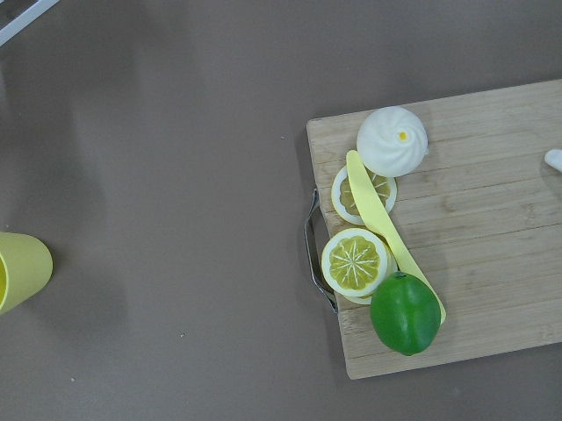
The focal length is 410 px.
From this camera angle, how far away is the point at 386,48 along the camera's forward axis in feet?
1.262

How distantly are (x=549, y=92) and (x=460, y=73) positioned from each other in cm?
8.1

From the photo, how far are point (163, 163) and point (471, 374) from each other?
34.8 centimetres

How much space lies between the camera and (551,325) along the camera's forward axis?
371 millimetres

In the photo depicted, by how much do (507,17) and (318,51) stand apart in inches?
7.20

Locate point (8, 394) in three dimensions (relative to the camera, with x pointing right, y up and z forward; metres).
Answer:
(-0.251, -0.167, 0.373)

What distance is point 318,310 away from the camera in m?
0.381

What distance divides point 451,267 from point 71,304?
1.147 ft

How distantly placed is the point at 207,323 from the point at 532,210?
0.316 meters

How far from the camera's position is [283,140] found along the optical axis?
382 millimetres

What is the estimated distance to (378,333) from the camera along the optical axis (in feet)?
1.120

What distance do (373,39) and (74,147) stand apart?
0.297 m

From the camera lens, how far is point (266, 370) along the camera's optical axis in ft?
1.242

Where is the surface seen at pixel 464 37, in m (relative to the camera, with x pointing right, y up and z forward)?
(0.174, 0.166, 0.385)

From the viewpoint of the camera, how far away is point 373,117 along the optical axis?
341 mm

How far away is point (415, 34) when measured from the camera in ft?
1.263

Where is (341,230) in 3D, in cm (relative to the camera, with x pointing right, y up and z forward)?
(5.4, -1.6, 36.8)

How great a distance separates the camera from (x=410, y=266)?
0.361 m
